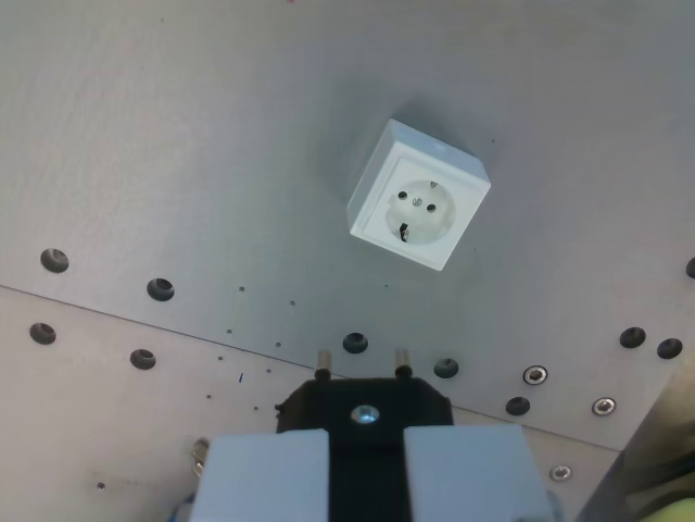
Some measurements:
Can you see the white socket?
Yep.
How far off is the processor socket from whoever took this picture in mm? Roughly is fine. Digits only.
Not found.
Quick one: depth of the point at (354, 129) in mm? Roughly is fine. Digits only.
404
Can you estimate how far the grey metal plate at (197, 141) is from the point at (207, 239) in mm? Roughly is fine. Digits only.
65
